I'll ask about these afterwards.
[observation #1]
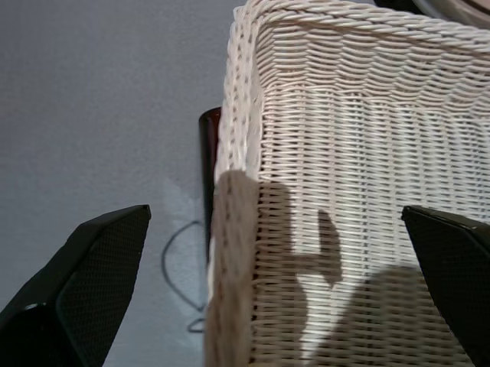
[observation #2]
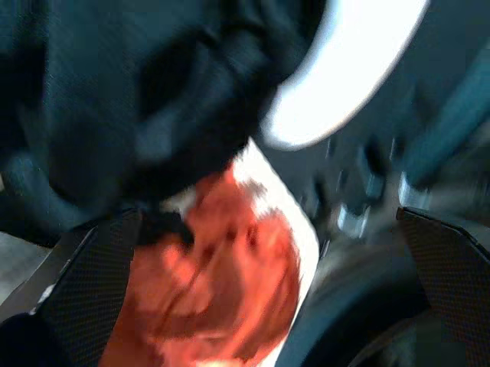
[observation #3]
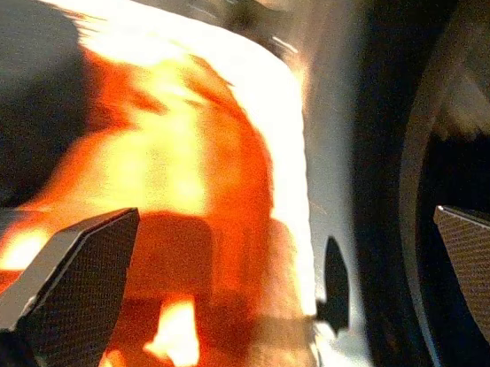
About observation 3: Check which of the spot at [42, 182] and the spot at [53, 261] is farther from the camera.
The spot at [42, 182].
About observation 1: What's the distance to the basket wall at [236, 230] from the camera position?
17.2 centimeters.
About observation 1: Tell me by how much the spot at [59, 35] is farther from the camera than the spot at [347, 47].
49.3 centimeters.
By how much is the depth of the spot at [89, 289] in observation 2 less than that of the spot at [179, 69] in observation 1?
59.6 centimeters.
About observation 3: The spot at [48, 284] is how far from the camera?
6.5 centimeters.
